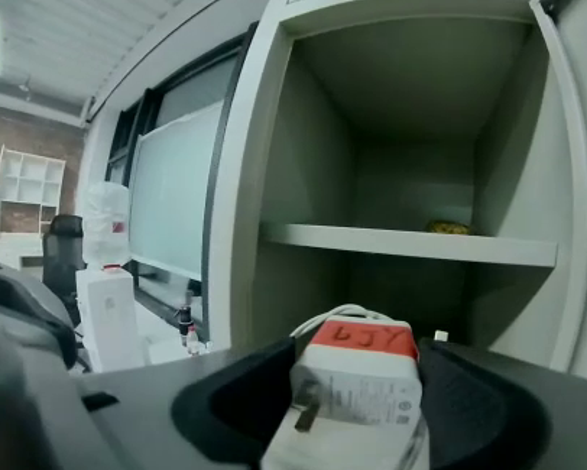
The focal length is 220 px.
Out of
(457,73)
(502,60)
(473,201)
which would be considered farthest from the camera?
(473,201)

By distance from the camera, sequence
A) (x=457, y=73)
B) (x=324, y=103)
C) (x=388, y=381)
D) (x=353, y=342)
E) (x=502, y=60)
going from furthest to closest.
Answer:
(x=324, y=103)
(x=457, y=73)
(x=502, y=60)
(x=353, y=342)
(x=388, y=381)

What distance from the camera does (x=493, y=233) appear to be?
0.810ft

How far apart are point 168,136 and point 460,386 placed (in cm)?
234.2

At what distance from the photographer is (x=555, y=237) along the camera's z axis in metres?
0.10

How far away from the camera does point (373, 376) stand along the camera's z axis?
7.3 cm

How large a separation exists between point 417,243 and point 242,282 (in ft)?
0.51

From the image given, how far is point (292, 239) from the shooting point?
221 mm

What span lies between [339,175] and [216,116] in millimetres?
1400

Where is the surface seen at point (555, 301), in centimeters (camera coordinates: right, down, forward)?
(19.3, 5.4, 8.6)

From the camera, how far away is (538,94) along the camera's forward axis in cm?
10.3

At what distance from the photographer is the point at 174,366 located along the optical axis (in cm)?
6.0

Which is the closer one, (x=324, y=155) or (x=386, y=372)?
(x=386, y=372)

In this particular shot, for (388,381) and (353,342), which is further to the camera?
(353,342)

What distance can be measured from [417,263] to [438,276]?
0.202 feet

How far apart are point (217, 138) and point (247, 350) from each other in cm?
143.4

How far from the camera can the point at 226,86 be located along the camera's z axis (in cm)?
147.4

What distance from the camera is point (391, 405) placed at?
0.07 meters

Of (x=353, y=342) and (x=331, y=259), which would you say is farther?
(x=331, y=259)

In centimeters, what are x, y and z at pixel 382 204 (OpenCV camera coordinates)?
(21.7, -7.7, 50.7)

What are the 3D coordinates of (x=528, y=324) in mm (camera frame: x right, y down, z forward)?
(212, 89, 120)

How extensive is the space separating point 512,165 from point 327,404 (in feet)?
1.08

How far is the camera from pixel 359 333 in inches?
3.86
